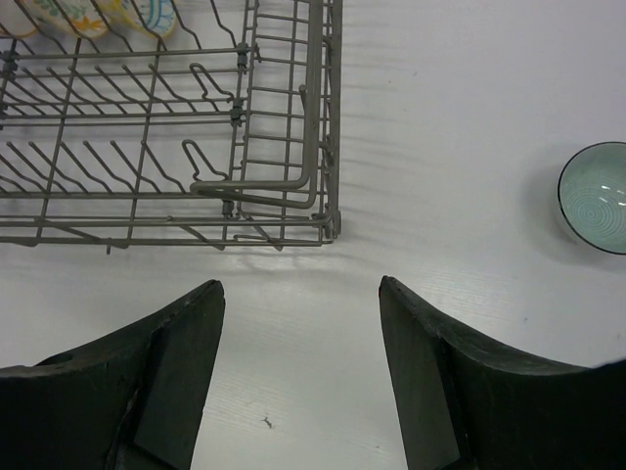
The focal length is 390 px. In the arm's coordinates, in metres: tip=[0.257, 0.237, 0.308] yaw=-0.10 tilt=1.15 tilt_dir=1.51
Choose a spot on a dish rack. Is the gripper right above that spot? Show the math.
Dish rack: pixel (194, 137)
Going straight down, the gripper lands at: (339, 326)
Error right in the image ≈ -0.161 m
Error up in the image ≈ 0.217 m
Image right, in the arm's axes = (cos(yaw), sin(yaw)) = (cos(-0.10), sin(-0.10)) = (0.995, -0.100)
Image up, in the arm's axes = (-sin(yaw), cos(yaw)) = (0.100, 0.995)
Move = error right × image right + error up × image up = -0.161 × (0.995, -0.100) + 0.217 × (0.100, 0.995) = (-0.138, 0.232) m
New position = tip + move = (0.257, 0.237) + (-0.138, 0.232) = (0.119, 0.469) m
Distance to move = √((-0.138)² + 0.232²) = 0.270 m
Lined up (within 0.02 m)? 0.270 ≥ 0.02, so no
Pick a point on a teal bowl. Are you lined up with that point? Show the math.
Teal bowl: pixel (592, 181)
Going straight down, the gripper lands at: (339, 326)
Error right in the image ≈ 0.270 m
Error up in the image ≈ 0.140 m
Image right, in the arm's axes = (cos(yaw), sin(yaw)) = (cos(-0.10), sin(-0.10)) = (0.995, -0.100)
Image up, in the arm's axes = (-sin(yaw), cos(yaw)) = (0.100, 0.995)
Move = error right × image right + error up × image up = 0.270 × (0.995, -0.100) + 0.140 × (0.100, 0.995) = (0.283, 0.112) m
New position = tip + move = (0.257, 0.237) + (0.283, 0.112) = (0.540, 0.349) m
Distance to move = √(0.283² + 0.112²) = 0.304 m
Lined up (within 0.02 m)? 0.304 ≥ 0.02, so no
